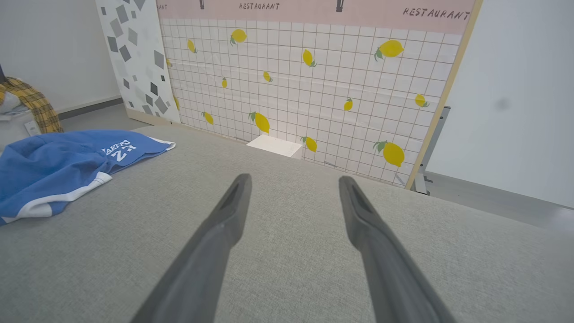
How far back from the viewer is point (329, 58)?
0.789 m

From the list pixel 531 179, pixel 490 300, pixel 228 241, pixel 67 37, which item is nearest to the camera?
pixel 228 241

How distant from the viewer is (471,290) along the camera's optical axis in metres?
0.228

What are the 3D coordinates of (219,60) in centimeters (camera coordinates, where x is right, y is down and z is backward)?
(-30.5, -44.5, -99.5)

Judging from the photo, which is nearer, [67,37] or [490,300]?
[490,300]

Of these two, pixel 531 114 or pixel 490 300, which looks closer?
pixel 490 300

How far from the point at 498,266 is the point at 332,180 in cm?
24.4

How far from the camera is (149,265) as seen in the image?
0.238m

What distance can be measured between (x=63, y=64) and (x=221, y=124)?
128.2cm

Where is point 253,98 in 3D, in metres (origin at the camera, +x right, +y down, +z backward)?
(-0.157, -0.276, -1.009)

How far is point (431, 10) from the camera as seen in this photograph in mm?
616

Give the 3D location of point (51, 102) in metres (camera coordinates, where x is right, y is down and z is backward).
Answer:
(-1.619, -0.389, -1.447)

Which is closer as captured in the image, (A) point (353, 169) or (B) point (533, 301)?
(B) point (533, 301)

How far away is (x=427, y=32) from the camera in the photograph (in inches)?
25.20

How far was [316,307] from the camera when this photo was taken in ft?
0.687

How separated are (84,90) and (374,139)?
2.023 metres

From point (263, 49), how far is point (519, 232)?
90.4 centimetres

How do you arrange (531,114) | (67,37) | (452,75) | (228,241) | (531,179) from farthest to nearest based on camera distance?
(67,37) > (531,179) > (531,114) > (452,75) > (228,241)

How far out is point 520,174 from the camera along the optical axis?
81.3cm

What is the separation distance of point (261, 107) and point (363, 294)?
0.894 m

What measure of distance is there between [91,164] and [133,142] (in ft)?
0.368

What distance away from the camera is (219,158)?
0.443m

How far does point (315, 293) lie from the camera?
0.722 feet
